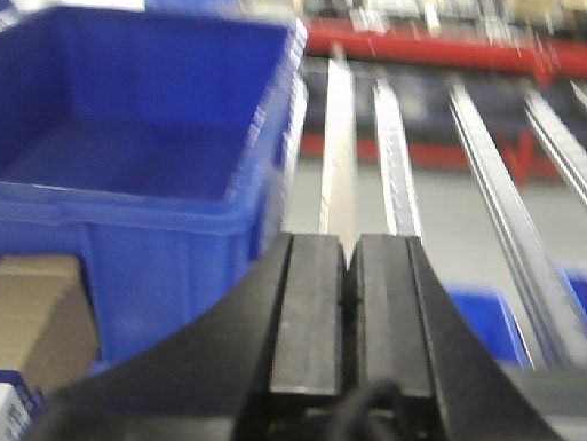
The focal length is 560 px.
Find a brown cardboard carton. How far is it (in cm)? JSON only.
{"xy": [30, 327], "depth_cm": 36.2}
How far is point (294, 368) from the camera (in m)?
0.082
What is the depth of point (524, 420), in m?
0.068
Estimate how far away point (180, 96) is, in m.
0.811
